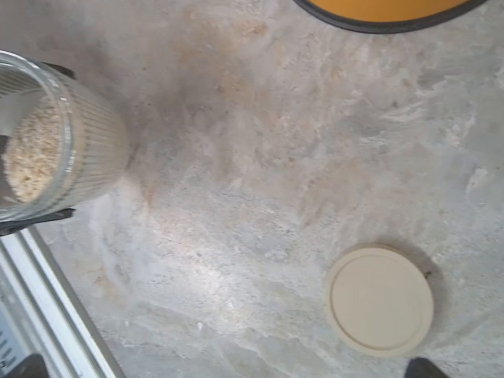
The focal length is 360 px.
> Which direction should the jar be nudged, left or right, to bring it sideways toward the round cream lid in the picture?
right
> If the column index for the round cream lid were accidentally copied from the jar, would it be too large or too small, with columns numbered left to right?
too small
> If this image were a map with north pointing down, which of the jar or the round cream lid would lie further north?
the round cream lid
